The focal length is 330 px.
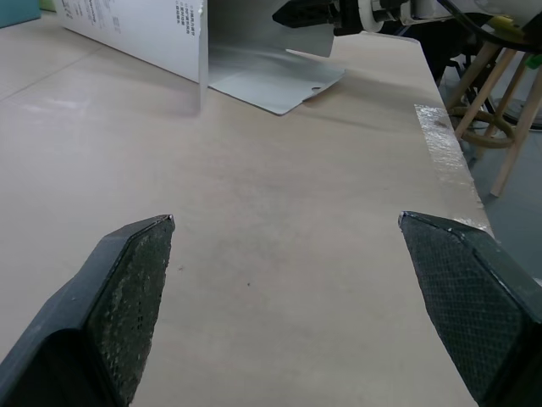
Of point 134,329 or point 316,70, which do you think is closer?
point 134,329

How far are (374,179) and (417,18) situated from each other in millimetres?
185

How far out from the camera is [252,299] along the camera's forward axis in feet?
0.541

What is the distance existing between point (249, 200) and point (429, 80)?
341 millimetres

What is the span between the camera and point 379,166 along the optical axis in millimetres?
268

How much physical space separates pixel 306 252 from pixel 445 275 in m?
0.115

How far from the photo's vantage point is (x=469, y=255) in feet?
0.229

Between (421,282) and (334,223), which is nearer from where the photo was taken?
(421,282)

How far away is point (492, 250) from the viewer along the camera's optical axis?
69mm

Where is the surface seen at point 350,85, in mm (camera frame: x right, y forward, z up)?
(93, 382, 137)

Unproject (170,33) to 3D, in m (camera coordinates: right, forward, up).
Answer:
(-0.096, 0.322, 0.166)

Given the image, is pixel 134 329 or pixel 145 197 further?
pixel 145 197

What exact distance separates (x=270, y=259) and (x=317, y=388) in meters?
0.070

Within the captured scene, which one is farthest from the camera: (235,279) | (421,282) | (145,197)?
(145,197)

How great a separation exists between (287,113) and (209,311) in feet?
0.708

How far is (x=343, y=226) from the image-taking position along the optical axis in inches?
8.28

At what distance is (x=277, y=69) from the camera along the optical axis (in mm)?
386

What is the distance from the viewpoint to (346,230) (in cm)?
20.8

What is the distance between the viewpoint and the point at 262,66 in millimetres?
390

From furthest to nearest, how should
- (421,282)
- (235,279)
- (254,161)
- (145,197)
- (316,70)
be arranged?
(316,70) > (254,161) > (145,197) > (235,279) > (421,282)

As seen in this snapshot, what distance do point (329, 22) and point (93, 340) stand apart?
0.394 meters

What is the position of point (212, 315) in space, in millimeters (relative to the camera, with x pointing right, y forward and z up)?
(-27, 156, -53)

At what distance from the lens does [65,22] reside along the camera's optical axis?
0.414 meters
